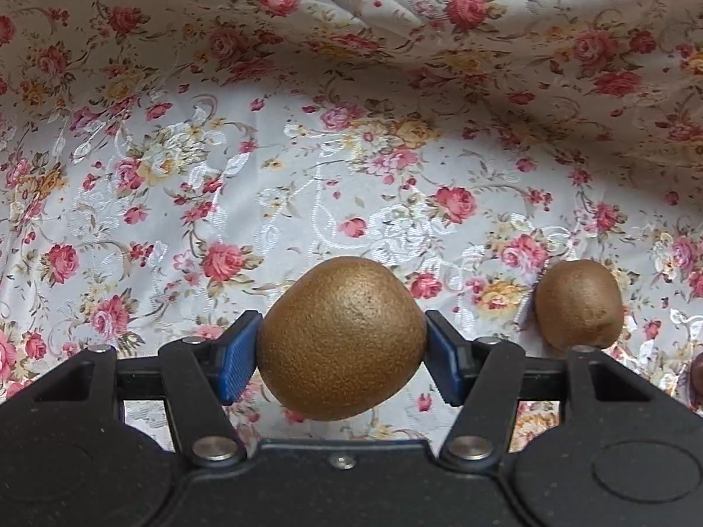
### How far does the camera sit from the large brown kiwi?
11.9 centimetres

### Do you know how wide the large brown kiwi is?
5.3 centimetres

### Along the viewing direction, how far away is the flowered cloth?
24.7 centimetres

